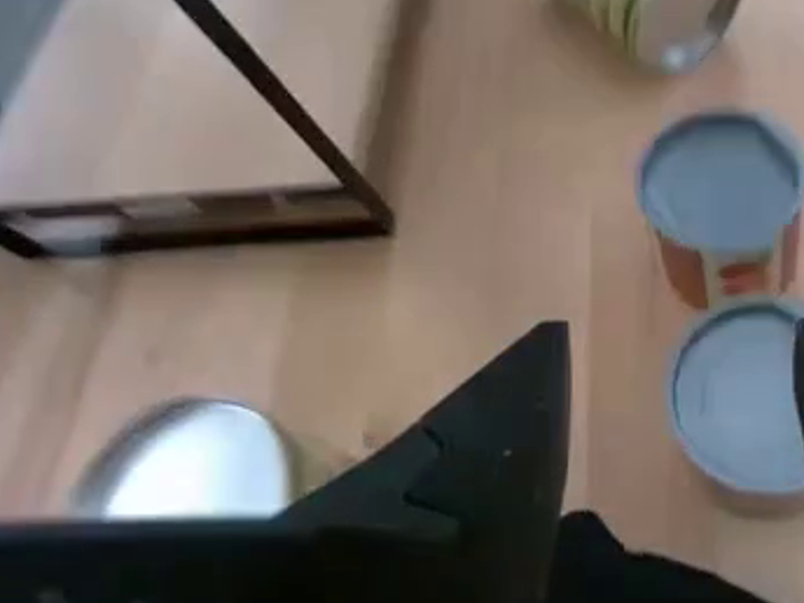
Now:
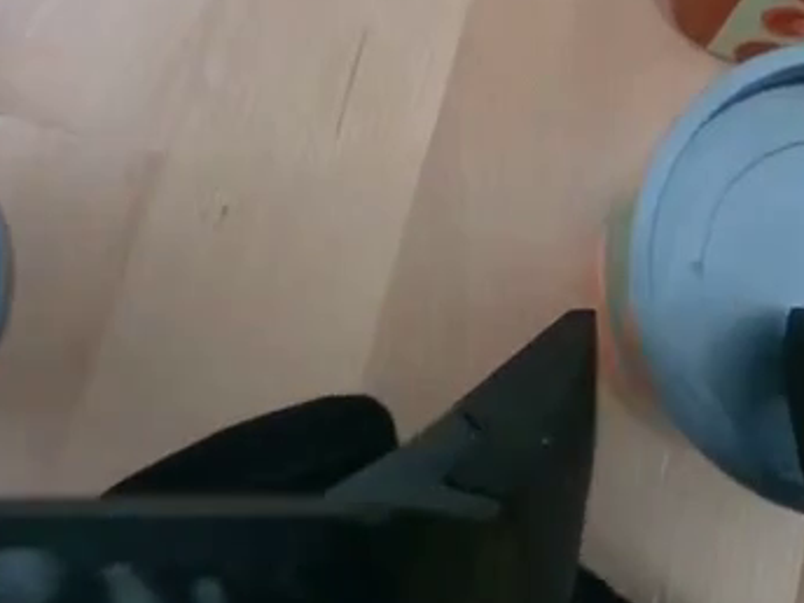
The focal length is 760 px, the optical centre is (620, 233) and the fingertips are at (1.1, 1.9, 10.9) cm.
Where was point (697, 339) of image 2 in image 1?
[715, 447]
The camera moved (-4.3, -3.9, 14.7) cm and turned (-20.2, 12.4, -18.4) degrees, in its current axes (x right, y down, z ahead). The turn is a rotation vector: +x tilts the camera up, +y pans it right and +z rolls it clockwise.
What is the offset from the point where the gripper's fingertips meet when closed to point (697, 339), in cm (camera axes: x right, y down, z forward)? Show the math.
In image 1: (715, 447)
Lens distortion: small
Without the rotation = (715, 447) rotated by (20.2, -12.4, 18.4) degrees = (523, 169)
Parallax in x = 523 - 697 = -174 px
Pixels from centre = 523 - 620 = -97 px
Depth = (focal length × move right - pixels from centre × move ahead) / parallax = (760 × (-4.3) - (-97) × 14.7) / (-174) = (-3268 - (-1425.9)) / (-174) = -1842.1 / (-174) = 10.6 cm
Right of the camera = (x - centre x) × depth / focal length = (697 - 620) × 10.6 / 760 = 1.1 cm
Down from the camera = (y - centre y) × depth / focal length = (339 - 233) × 10.6 / 760 = 1.5 cm
From the fingertips = (right, down, depth) - fingertips = (1.1, 1.5, 10.6) - (1.1, 1.9, 10.9) = (0.0, -0.4, -0.3) cm
Between the fingers? yes
